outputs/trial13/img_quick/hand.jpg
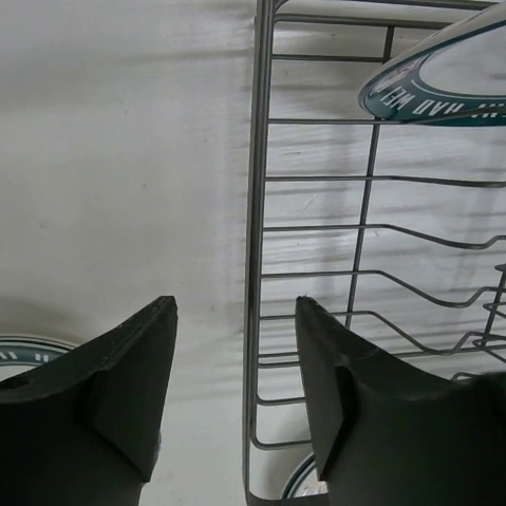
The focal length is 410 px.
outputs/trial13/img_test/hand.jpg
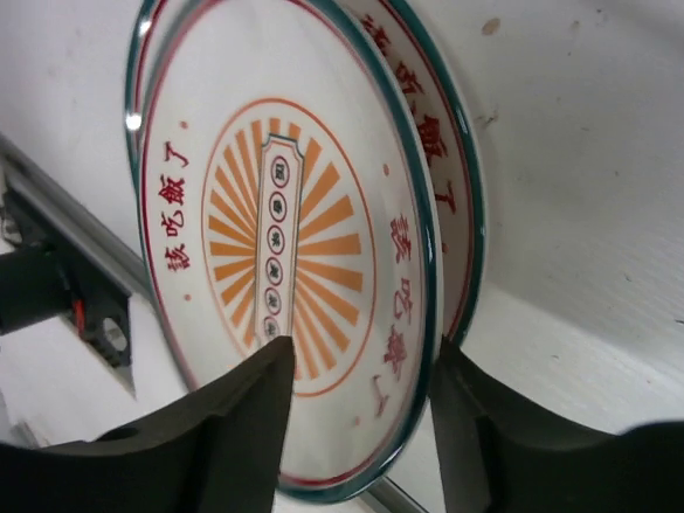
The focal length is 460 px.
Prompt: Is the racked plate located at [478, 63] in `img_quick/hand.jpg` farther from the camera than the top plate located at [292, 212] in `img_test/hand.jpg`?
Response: Yes.

